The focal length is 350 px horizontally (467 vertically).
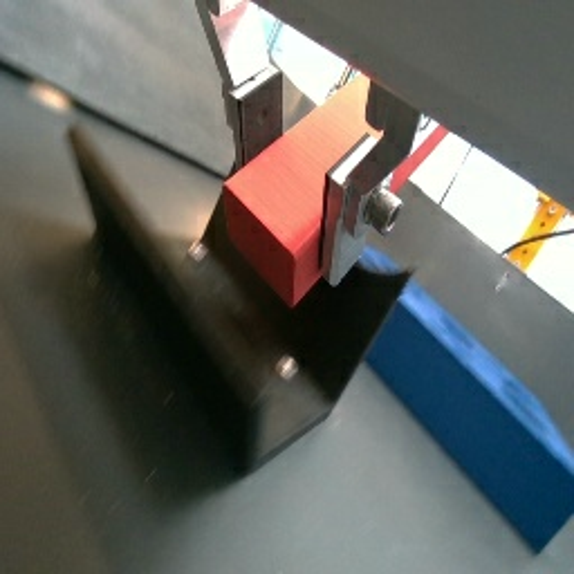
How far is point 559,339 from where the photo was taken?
49.0 cm

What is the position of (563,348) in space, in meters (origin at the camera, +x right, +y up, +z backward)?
(0.398, -0.065, -0.486)

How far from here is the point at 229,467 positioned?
0.12m

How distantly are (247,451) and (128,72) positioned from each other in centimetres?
31.8

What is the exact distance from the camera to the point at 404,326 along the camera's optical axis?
27.9 centimetres

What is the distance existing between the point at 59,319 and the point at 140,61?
0.29 metres

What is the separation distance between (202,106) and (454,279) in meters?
0.42

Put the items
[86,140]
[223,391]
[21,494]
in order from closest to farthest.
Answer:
[21,494], [223,391], [86,140]

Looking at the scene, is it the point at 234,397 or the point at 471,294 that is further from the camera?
the point at 471,294

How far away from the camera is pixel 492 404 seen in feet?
0.82

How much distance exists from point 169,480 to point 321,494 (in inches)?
2.65

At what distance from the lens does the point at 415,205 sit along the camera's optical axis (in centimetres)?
59.5

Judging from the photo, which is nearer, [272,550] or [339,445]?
[272,550]

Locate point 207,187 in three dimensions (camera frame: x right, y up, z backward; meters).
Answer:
(-0.078, 0.080, -0.376)

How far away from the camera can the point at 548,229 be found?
550mm

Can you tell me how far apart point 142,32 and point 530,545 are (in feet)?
1.52

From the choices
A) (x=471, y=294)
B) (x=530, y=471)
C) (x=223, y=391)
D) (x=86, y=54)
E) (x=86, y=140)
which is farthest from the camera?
(x=471, y=294)

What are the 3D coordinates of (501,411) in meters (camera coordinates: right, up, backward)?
(0.157, -0.066, -0.246)

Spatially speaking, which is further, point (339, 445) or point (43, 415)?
point (339, 445)

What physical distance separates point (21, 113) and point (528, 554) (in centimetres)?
38.9

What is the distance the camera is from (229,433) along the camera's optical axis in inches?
4.66

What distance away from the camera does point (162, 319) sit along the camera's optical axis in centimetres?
13.0

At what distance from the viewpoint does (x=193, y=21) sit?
42.4cm
